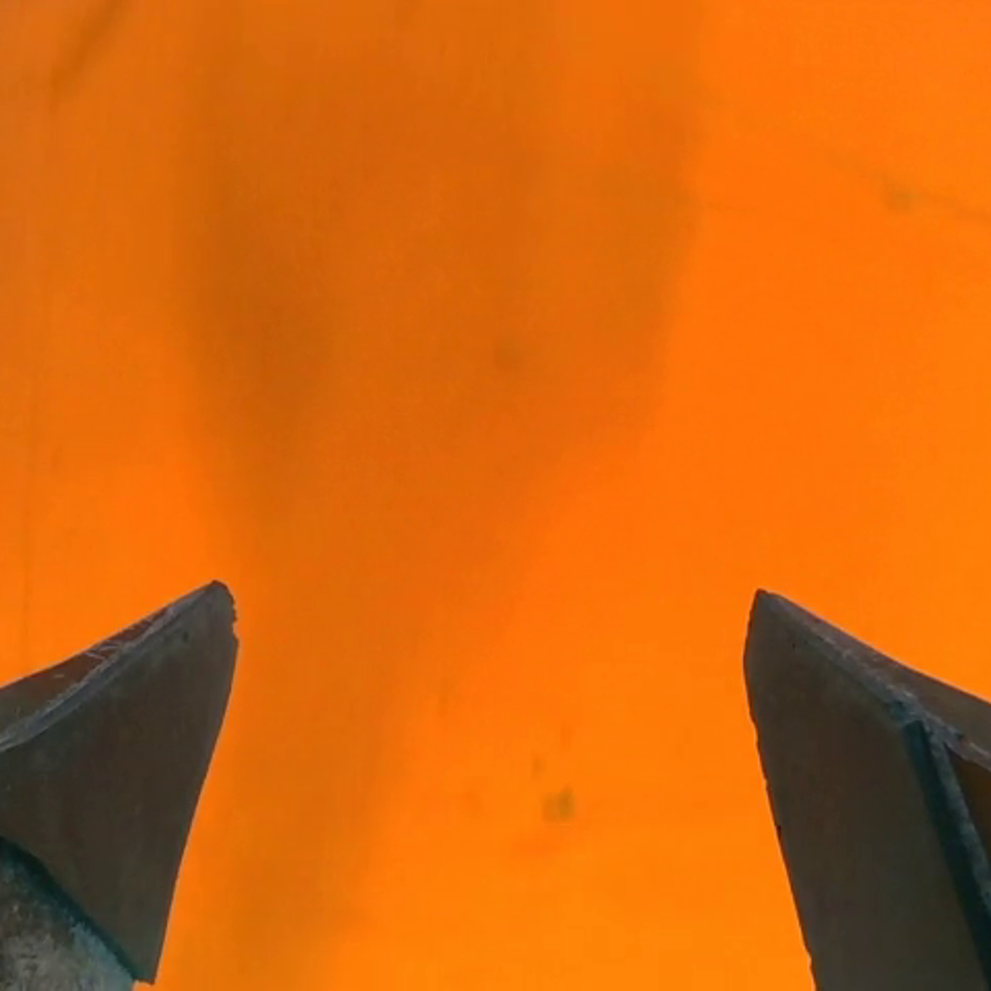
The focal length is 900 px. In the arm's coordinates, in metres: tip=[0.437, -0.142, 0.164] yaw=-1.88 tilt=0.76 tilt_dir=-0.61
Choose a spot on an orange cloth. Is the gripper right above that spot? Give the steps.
Orange cloth: pixel (517, 325)
Where the gripper would land: (360, 478)
Offset right in the picture ≈ 0.050 m
Offset up in the picture ≈ 0.050 m
Picture right, in the arm's axes = (cos(yaw), sin(yaw)) = (cos(-1.88), sin(-1.88)) = (-0.304, -0.953)
Picture up, in the arm's axes = (-sin(yaw), cos(yaw)) = (0.953, -0.304)
Move = offset right · picture right + offset up · picture up = 0.050 · (-0.304, -0.953) + 0.050 · (0.953, -0.304) = (0.032, -0.063) m
Target = tip + move = (0.437, -0.142) + (0.032, -0.063) = (0.469, -0.205) m
Distance to move = √(0.032² + (-0.063)²) = 0.071 m
Lined up (within 0.02 m)? 0.071 ≥ 0.02, so no
